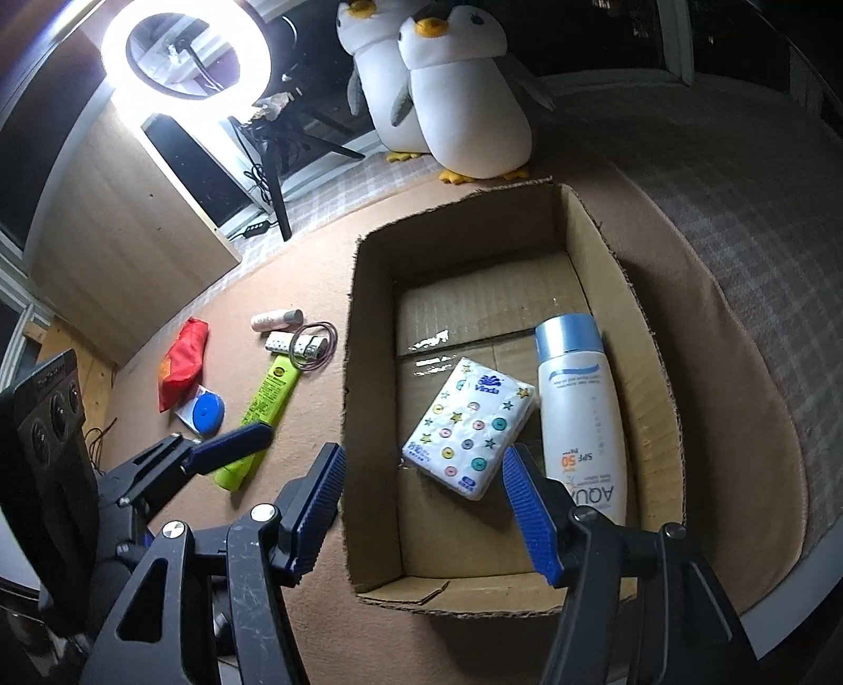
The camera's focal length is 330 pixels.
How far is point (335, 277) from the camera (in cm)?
33.9
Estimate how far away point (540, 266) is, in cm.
24.1
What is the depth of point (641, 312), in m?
0.140
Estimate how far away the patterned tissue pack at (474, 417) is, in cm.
19.4
